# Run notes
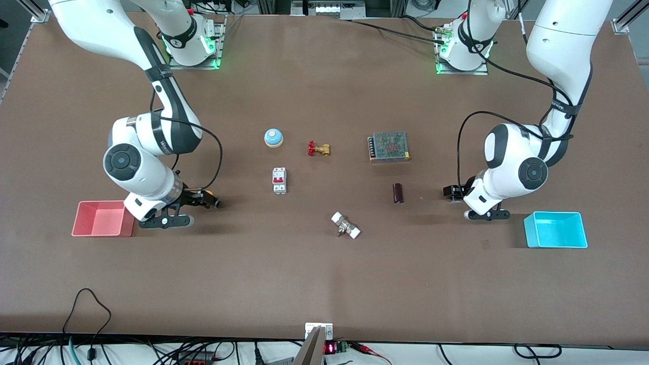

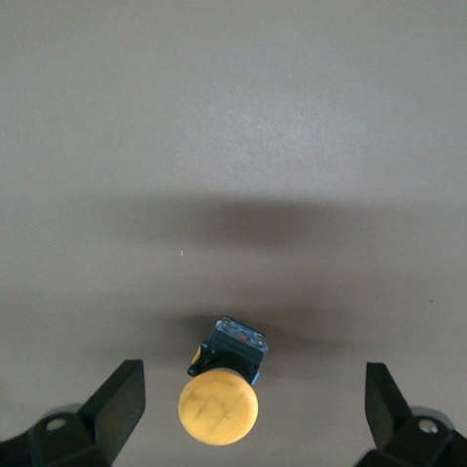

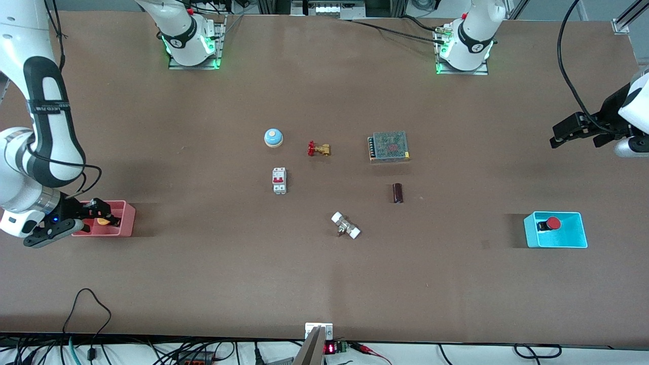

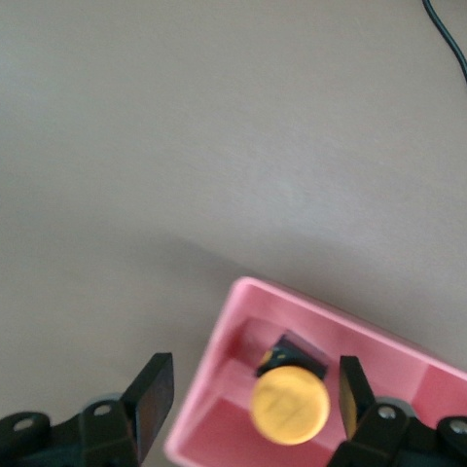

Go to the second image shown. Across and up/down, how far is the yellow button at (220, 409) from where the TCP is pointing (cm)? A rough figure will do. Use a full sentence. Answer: To center the yellow button at (220, 409) on the tool axis, the gripper moves 2 cm to the left and 3 cm down.
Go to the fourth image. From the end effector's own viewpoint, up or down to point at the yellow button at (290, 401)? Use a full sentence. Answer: In the camera picture, the jaws need to travel toward the yellow button at (290, 401) by going down.
